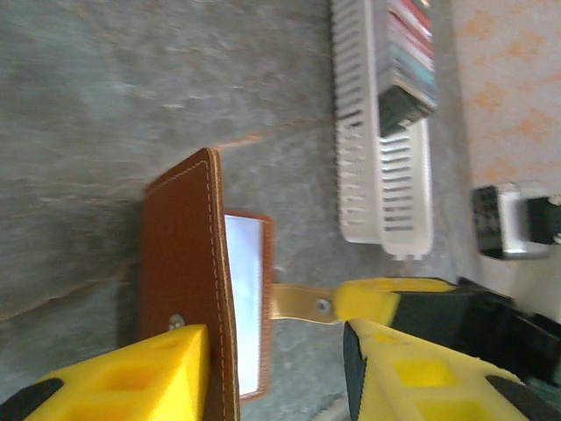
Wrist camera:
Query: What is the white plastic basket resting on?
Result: The white basket is resting on the grey stone-like surface.
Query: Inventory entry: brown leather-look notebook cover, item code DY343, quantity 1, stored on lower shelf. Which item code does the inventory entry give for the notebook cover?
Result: Item code DY343
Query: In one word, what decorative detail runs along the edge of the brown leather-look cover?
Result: Stitching
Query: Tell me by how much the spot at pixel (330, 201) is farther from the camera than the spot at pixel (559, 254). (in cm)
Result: 10.9
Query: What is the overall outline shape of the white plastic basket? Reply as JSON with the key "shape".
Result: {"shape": "rectangular"}
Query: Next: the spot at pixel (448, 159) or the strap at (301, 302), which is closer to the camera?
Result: strap at (301, 302)
